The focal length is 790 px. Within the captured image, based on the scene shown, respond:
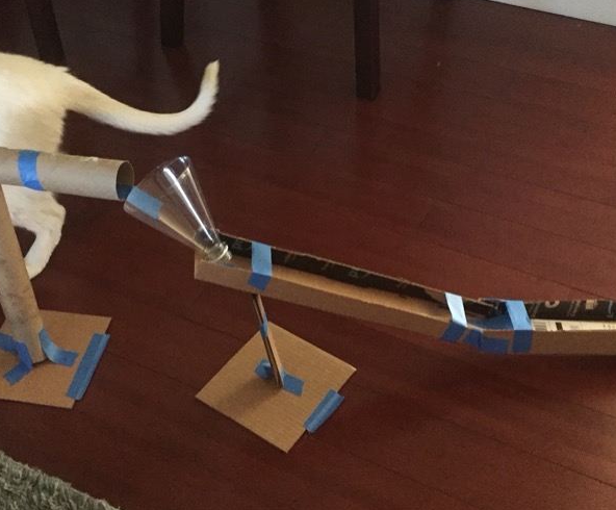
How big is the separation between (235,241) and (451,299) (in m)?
0.34

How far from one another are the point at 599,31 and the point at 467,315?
3.58ft

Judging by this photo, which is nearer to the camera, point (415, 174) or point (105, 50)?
point (415, 174)

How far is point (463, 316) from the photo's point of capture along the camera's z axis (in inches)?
47.1

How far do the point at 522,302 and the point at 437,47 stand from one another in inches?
36.3

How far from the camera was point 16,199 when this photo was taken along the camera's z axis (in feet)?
4.49

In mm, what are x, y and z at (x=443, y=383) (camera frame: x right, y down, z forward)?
(221, 209, 1283)

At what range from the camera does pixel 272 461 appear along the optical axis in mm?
1185

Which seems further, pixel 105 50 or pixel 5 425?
pixel 105 50

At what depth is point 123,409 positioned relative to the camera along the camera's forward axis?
1.26 m

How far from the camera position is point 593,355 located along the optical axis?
1.30 meters

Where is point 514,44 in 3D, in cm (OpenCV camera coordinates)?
(51, -52, 197)

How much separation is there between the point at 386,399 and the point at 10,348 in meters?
0.64

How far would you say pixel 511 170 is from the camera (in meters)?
1.66

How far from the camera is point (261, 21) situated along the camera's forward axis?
209 cm

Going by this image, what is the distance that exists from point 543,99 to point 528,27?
297 millimetres

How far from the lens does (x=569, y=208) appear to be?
1.57 m

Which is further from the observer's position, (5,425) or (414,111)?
(414,111)

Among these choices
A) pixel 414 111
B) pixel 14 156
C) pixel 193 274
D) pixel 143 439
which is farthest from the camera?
pixel 414 111

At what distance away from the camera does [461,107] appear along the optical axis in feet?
5.96

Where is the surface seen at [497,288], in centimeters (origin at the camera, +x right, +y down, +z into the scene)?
(34, 6, 142)

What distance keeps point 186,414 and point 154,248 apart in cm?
39

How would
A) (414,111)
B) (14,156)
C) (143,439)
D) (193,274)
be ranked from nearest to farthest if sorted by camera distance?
(14,156), (143,439), (193,274), (414,111)
